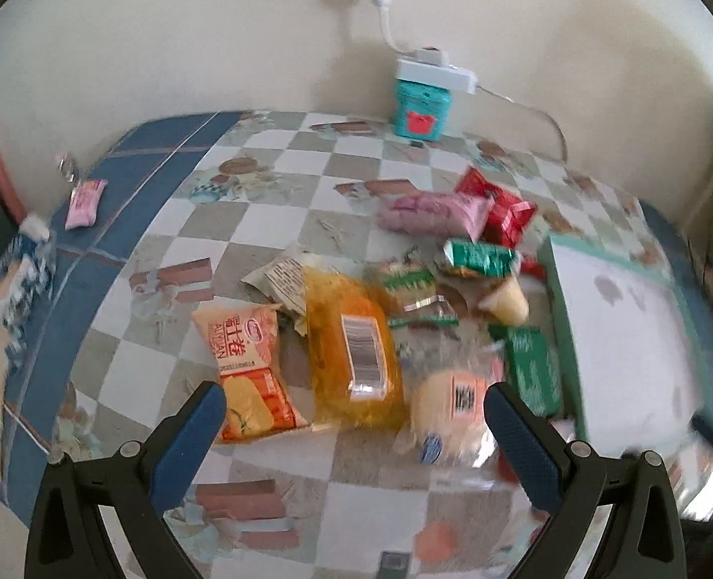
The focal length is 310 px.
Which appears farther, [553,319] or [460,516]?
[553,319]

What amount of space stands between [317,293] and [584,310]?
25.4 centimetres

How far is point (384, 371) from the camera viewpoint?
161mm

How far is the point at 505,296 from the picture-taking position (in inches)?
8.26

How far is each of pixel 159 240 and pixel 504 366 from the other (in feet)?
1.07

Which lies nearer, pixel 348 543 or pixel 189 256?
pixel 348 543

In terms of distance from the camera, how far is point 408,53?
314mm

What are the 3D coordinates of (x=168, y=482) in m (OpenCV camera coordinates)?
(-0.048, 0.049, 0.056)

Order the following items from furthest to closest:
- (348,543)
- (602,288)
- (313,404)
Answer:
1. (602,288)
2. (313,404)
3. (348,543)

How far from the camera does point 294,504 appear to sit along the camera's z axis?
0.482 ft

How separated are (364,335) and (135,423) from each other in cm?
17.7

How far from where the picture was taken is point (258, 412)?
0.15m

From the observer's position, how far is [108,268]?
237 mm

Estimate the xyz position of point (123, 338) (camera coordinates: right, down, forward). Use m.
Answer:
(-0.193, 0.040, 0.197)

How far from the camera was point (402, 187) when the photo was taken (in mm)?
325

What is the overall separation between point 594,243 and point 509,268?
0.22 meters

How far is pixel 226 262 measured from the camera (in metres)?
0.25

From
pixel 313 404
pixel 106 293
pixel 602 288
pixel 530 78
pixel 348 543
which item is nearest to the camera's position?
pixel 348 543

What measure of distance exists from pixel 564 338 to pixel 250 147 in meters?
0.42

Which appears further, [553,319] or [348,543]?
[553,319]

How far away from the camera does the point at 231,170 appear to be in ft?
1.09

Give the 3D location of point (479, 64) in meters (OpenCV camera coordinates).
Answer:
(0.174, -0.318, 0.319)

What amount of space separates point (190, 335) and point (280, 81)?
402 millimetres
